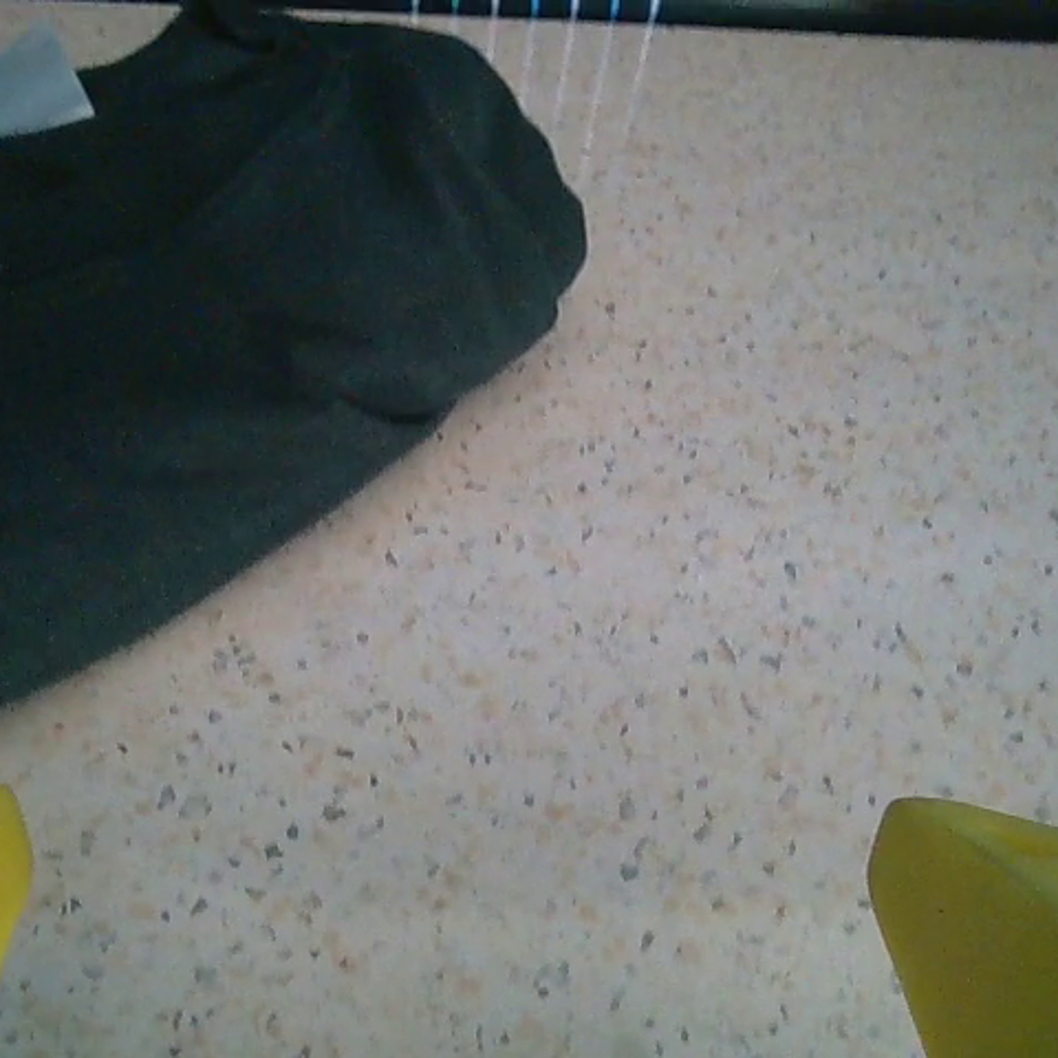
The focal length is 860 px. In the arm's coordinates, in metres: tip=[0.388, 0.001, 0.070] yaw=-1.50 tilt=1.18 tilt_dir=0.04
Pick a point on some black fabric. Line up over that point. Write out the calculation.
Black fabric: at (54, 373)
Where the gripper would land: (424, 976)
Gap right in the image ≈ -0.073 m
Gap up in the image ≈ 0.090 m
Image right, in the arm's axes = (cos(yaw), sin(yaw)) = (cos(-1.50), sin(-1.50)) = (0.071, -0.997)
Image up, in the arm's axes = (-sin(yaw), cos(yaw)) = (0.997, 0.071)
Move = gap right * image right + gap up * image up = -0.073 * (0.071, -0.997) + 0.090 * (0.997, 0.071) = (0.085, 0.079) m
Target = tip + move = (0.388, 0.001) + (0.085, 0.079) = (0.473, 0.080) m
Length of the move = sqrt(0.085^2 + 0.079^2) = 0.116 m
Lined up already (within 0.02 m)? 0.116 >= 0.02, so no
